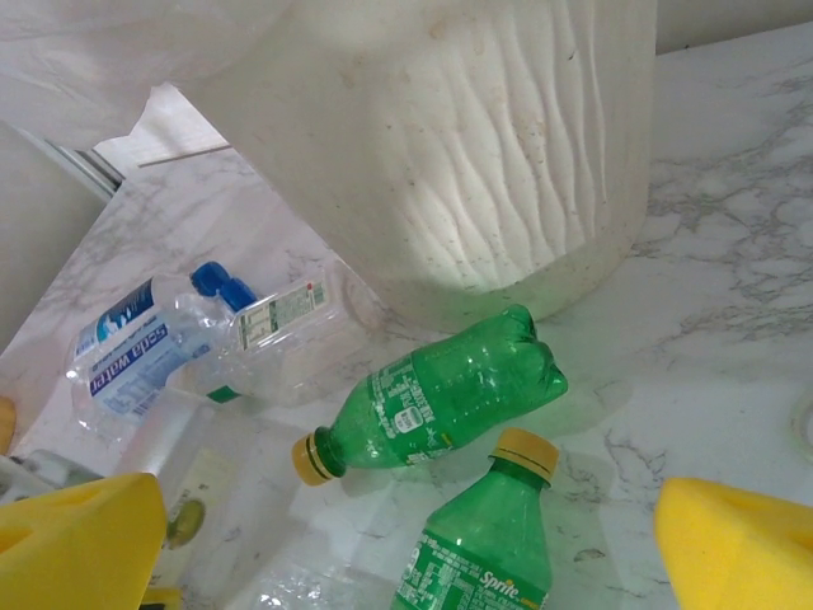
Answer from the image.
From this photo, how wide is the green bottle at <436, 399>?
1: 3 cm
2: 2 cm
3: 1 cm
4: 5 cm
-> 4
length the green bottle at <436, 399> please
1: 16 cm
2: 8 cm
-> 1
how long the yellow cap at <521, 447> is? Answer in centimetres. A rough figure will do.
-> 3 cm
